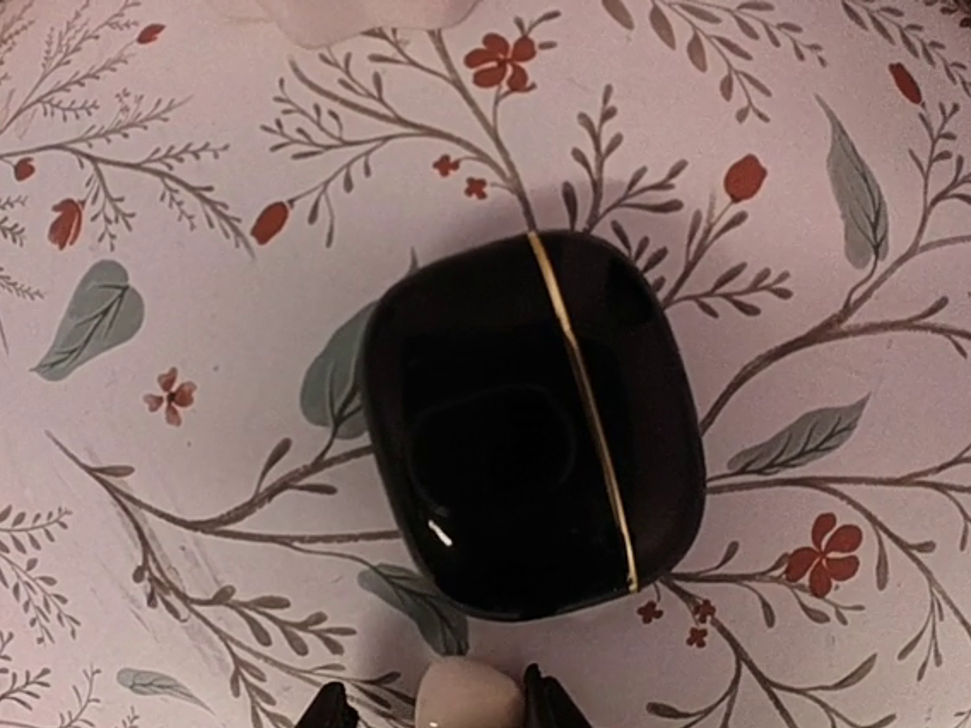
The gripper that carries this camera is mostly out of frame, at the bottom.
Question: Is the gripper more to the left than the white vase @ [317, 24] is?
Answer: no

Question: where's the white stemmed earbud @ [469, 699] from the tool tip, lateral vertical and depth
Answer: right: 0.5 cm, then up: 0.2 cm, then back: 0.1 cm

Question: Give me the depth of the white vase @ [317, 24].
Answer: 8.9 cm

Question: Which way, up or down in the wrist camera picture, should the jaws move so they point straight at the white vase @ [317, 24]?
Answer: up

